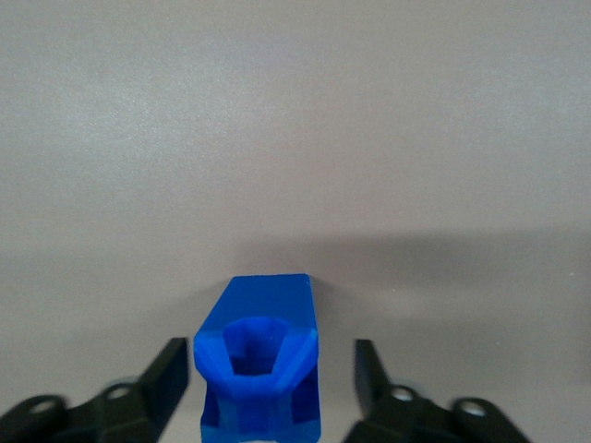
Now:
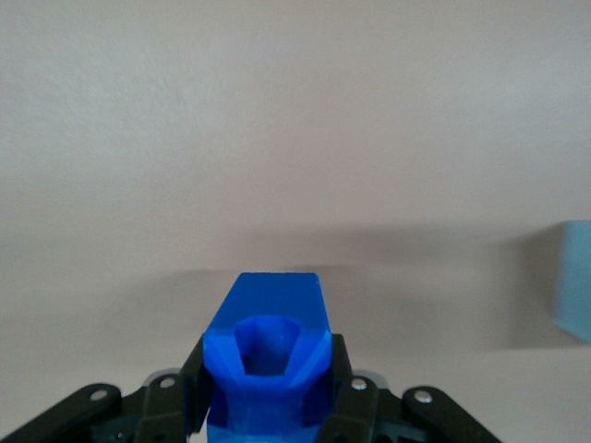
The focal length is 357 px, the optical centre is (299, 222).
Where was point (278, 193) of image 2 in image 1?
[300, 167]
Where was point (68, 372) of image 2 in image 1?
hidden
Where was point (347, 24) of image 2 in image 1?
out of view
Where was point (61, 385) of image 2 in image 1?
hidden
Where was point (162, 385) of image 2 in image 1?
on the gripper
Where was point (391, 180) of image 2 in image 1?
[454, 146]
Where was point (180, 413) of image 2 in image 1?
on the gripper
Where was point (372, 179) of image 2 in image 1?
[428, 146]
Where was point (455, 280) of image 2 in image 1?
[547, 283]
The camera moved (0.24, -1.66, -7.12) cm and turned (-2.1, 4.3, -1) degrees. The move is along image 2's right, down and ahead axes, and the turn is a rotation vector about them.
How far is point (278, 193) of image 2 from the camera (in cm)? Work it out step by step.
In image 1: (300, 167)
Lens distortion: small
Corrected for the turn = (300, 167) rotated by (2.1, -4.3, 1) degrees = (274, 153)
Disparity in y = 153 - 193 = -40 px
Pixels from centre = 153 - 222 = -69 px
Depth = (focal length × move down - pixels from centre × move ahead) / disparity = (357 × (-1.66) - (-69) × (-7.12)) / (-40) = (-592.62 - 491.28) / (-40) = -1083.9 / (-40) = 27.1 cm
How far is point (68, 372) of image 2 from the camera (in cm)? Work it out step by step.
In image 1: hidden, so can't triangulate
Estimated depth ≈ 27.8 cm
